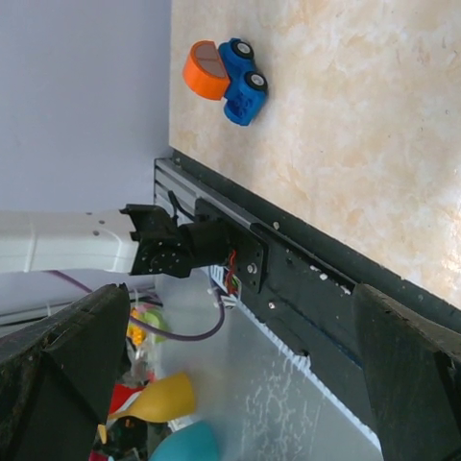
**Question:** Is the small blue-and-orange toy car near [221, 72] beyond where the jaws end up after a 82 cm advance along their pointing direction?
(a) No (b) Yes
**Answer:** a

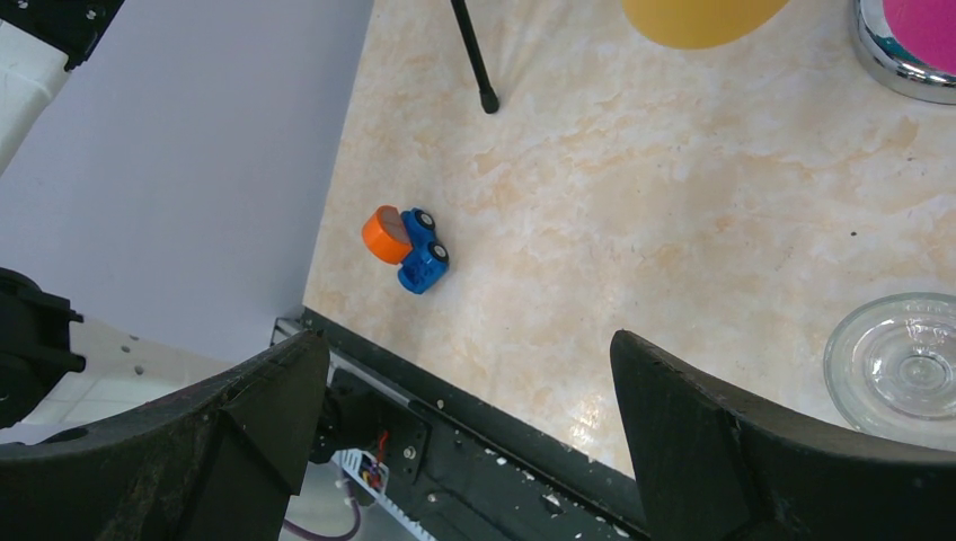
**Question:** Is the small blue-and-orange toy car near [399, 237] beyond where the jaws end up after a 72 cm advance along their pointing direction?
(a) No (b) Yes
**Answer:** a

